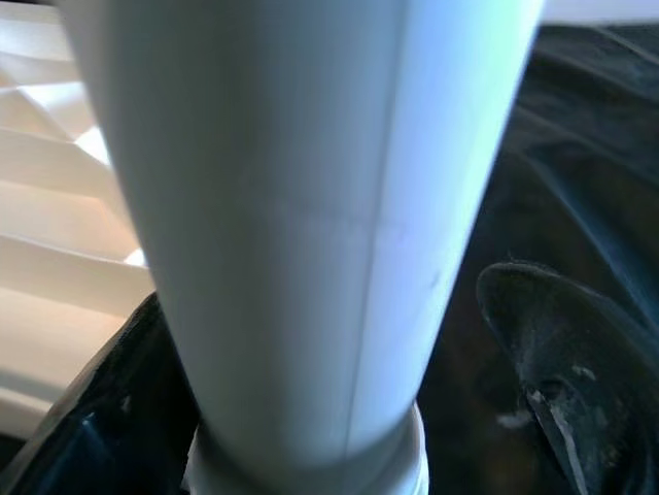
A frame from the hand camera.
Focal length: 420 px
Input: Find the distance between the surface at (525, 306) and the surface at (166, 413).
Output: 6.7 centimeters
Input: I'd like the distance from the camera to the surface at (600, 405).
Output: 6.3 centimeters
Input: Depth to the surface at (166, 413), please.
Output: 6.5 centimeters
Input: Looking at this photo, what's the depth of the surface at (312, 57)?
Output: 4.0 centimeters
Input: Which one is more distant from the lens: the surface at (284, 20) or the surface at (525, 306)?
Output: The surface at (525, 306)
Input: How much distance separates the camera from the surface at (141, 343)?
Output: 6.5 centimeters
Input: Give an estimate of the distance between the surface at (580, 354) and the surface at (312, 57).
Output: 6.2 centimeters
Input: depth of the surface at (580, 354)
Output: 6.7 centimeters
